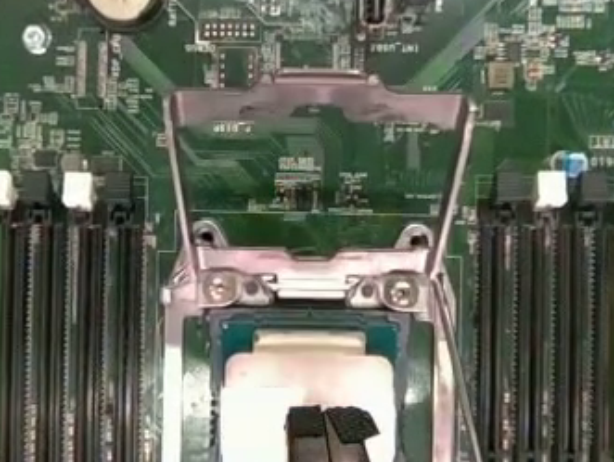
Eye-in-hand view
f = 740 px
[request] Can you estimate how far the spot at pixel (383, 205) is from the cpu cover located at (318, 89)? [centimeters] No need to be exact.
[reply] 6 cm
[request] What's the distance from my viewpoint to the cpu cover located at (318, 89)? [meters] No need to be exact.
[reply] 0.14 m
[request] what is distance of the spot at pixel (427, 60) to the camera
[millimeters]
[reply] 193 mm
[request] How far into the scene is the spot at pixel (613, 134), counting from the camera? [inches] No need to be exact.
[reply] 8 in
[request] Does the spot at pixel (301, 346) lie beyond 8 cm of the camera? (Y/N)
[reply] Y
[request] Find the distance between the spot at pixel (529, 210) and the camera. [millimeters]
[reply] 189 mm
